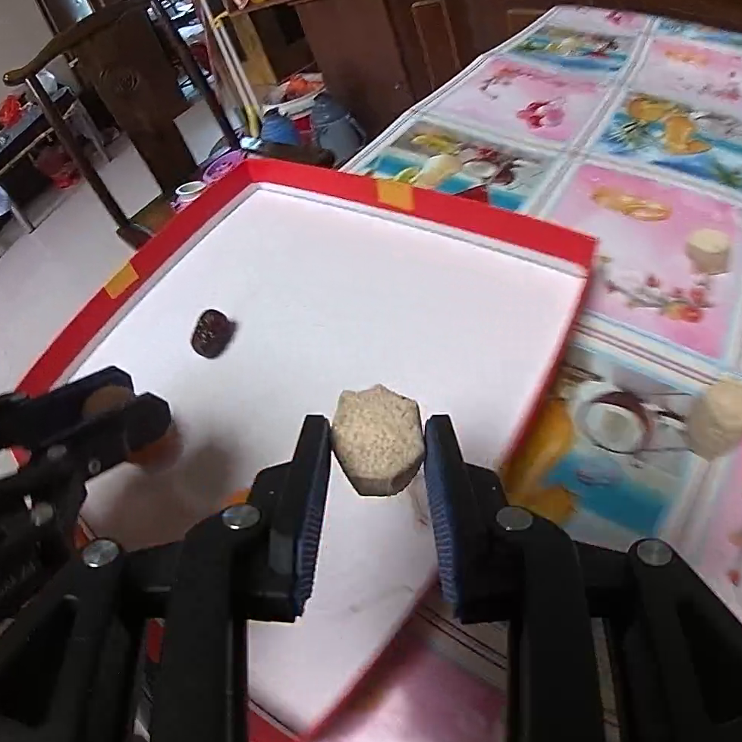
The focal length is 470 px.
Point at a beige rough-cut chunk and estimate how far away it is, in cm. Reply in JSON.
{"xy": [376, 450], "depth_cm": 11.0}
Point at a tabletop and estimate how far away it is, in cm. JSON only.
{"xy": [720, 177], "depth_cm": 25.1}
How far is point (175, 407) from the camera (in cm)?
23.0
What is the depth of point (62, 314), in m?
1.806
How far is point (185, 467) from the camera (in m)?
0.206
